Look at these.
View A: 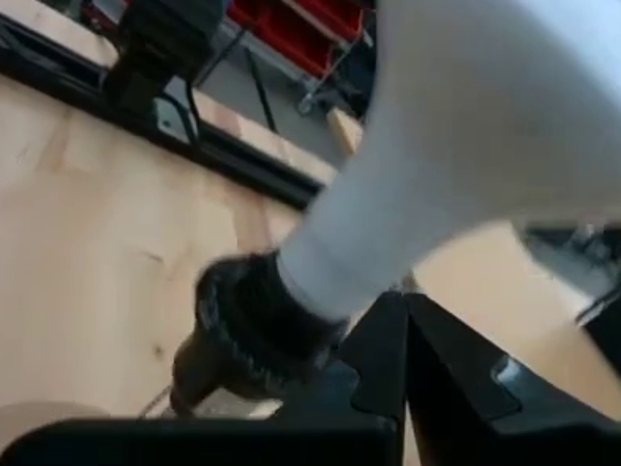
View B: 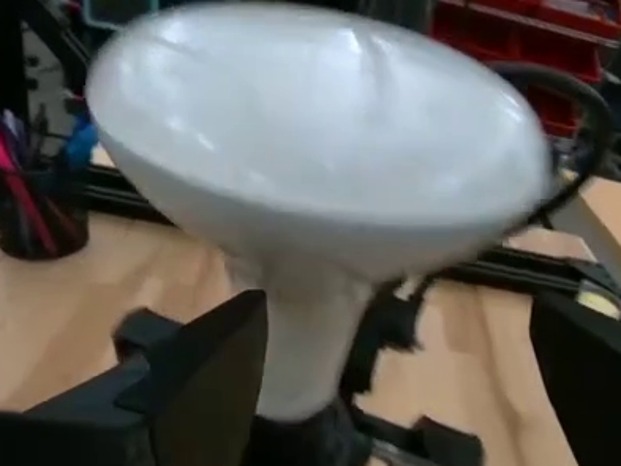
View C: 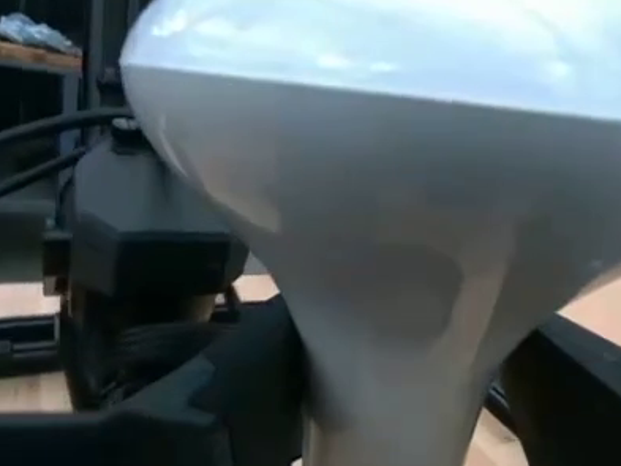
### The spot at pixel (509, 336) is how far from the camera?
7.4 centimeters

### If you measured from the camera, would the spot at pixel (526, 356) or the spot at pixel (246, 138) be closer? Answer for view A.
The spot at pixel (246, 138)

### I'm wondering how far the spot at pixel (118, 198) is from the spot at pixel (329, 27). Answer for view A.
295.0 centimeters

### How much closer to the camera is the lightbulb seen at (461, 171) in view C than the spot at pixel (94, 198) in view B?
50.6 centimeters

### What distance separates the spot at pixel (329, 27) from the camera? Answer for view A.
312.4 centimeters

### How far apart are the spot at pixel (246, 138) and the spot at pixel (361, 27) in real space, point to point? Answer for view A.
279.9 centimeters

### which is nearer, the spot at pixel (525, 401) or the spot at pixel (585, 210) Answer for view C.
The spot at pixel (585, 210)

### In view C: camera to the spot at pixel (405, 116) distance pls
5.6 centimeters

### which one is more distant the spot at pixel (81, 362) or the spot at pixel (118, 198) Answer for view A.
The spot at pixel (118, 198)

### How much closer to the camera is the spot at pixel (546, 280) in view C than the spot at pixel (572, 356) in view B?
2.0 centimeters

